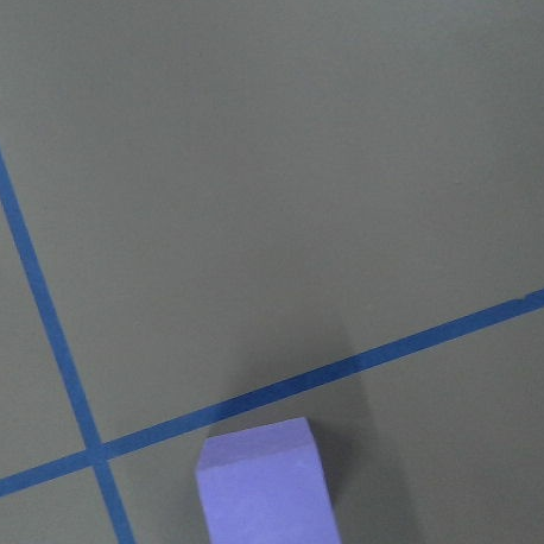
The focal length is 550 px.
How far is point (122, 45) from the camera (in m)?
0.344
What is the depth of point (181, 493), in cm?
33.1
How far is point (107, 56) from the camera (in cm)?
34.4
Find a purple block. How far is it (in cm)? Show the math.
Location: (264, 493)
Edges: (203, 507), (323, 479)
Apparent size = √((323 − 203)² + (507 − 479)²) = 123 px
Actual size ≈ 5.9 cm
Distance = focal length × actual size / apparent size = 550 × 5.9 / 123 = 26.4 cm
